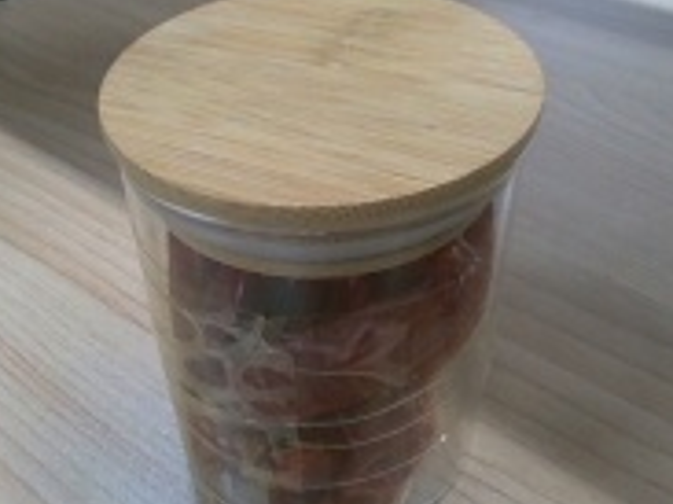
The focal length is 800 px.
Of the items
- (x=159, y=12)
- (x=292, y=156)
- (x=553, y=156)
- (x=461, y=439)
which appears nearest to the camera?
(x=292, y=156)

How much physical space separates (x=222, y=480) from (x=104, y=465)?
32 millimetres

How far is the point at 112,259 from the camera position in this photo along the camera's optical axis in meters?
0.212

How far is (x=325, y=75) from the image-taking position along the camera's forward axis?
0.117m

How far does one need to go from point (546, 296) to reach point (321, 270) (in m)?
0.108

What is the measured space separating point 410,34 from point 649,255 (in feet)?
0.368

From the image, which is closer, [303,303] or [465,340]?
[303,303]

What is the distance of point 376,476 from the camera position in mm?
136

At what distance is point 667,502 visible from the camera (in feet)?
0.499

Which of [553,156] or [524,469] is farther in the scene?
[553,156]

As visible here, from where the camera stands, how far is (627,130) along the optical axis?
0.840 ft

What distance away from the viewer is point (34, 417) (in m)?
0.171

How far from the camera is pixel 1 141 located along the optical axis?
0.859ft

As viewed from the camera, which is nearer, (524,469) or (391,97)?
(391,97)

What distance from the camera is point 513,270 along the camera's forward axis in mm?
206

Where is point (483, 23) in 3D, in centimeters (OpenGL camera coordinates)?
(2.2, 3.5, -12.8)

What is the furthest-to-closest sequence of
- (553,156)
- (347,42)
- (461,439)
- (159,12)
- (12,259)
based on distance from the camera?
1. (159,12)
2. (553,156)
3. (12,259)
4. (461,439)
5. (347,42)

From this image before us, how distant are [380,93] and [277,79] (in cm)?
1.5

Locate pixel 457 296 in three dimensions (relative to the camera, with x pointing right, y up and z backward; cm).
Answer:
(1.7, -0.7, -11.8)

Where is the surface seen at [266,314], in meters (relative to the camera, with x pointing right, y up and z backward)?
(-0.010, -0.009, -0.109)

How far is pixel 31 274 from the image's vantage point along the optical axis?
8.21 inches

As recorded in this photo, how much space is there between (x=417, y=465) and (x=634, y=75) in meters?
0.193

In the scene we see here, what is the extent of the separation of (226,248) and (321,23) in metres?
0.046
